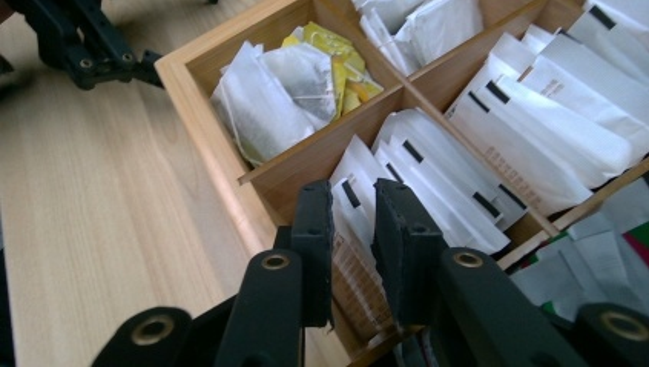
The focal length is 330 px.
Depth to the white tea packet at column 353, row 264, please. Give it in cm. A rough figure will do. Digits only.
12
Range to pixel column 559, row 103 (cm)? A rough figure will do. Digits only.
12
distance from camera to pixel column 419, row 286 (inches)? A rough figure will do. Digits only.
3
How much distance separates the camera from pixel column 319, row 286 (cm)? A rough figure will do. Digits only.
7
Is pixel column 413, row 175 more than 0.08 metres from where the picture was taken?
Yes.
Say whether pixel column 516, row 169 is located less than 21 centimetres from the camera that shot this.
Yes.
